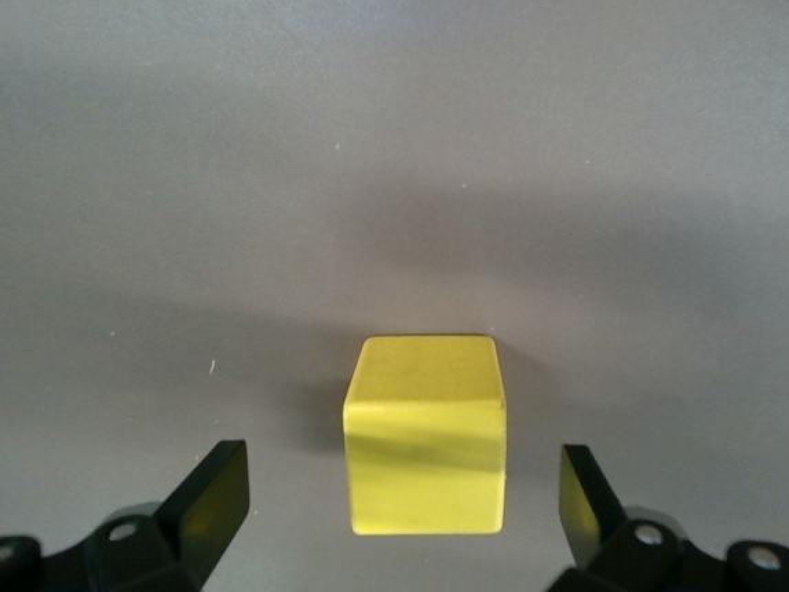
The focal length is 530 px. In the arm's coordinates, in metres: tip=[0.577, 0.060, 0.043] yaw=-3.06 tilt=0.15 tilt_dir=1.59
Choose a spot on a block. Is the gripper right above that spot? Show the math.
Block: pixel (426, 432)
Spot straight below the gripper: (409, 457)
Gap right in the image ≈ 0.006 m
Gap up in the image ≈ 0.008 m
Image right, in the arm's axes = (cos(yaw), sin(yaw)) = (cos(-3.06), sin(-3.06)) = (-0.997, -0.082)
Image up, in the arm's axes = (-sin(yaw), cos(yaw)) = (0.082, -0.997)
Move = gap right × image right + gap up × image up = 0.006 × (-0.997, -0.082) + 0.008 × (0.082, -0.997) = (-0.005, -0.008) m
Goal = tip + move = (0.577, 0.060) + (-0.005, -0.008) = (0.572, 0.052) m
Length of the move = √((-0.005)² + (-0.008)²) = 0.009 m
Lined up (within 0.02 m)? 0.009 < 0.02, so yes
